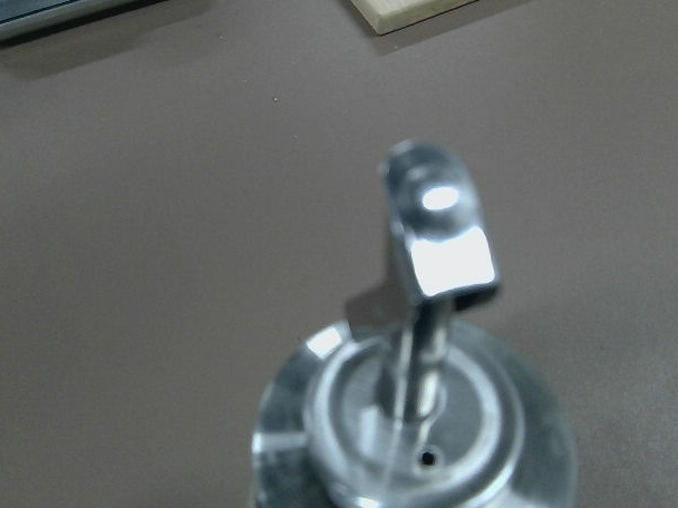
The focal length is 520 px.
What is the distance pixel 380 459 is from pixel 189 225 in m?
0.21

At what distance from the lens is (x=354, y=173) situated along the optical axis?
323 mm

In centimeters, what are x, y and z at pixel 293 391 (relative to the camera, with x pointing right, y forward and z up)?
(-1.6, 17.7, -4.7)

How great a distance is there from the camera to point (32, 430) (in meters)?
0.26

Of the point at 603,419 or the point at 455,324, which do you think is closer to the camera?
the point at 455,324

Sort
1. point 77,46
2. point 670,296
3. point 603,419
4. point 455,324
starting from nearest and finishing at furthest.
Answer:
point 455,324, point 603,419, point 670,296, point 77,46

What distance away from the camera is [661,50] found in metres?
0.36

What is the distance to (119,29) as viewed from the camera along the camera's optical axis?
40.4 centimetres

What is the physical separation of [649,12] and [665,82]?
7.4 centimetres

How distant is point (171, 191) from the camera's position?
0.32 meters

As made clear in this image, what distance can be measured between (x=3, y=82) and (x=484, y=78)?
34.9cm

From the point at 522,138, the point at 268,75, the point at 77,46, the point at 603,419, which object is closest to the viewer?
the point at 603,419

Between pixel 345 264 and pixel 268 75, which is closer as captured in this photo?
pixel 345 264

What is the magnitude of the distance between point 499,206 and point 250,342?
0.536ft

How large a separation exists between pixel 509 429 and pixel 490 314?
0.387 ft

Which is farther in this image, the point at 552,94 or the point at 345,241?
the point at 552,94

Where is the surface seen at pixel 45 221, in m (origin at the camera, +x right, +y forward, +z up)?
(-0.180, 0.318, 0.020)

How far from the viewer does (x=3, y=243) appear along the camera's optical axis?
0.31m

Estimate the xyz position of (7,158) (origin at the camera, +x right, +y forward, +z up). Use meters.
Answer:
(-0.221, 0.345, 0.063)

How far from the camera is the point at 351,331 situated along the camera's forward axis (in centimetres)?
17.8

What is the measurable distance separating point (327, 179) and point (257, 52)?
13.1 cm

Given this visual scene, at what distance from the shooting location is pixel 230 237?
0.999 feet

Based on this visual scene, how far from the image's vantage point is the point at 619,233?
0.29 metres
